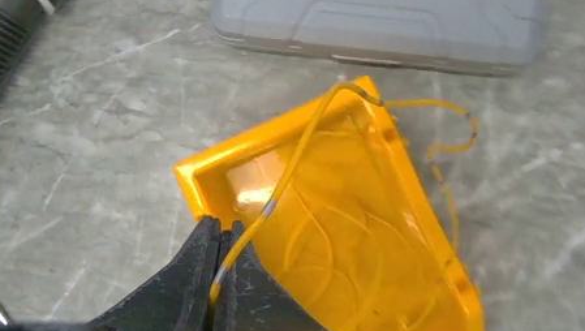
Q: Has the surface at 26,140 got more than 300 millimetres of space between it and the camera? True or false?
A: True
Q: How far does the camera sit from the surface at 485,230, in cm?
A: Roughly 38.0 centimetres.
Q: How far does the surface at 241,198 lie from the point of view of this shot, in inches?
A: 15.0 inches from the camera.
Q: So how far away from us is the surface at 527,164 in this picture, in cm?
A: Close to 38.1 centimetres.
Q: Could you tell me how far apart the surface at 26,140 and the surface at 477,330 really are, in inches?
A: Around 12.6 inches.
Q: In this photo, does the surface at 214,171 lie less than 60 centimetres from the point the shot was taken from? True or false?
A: True
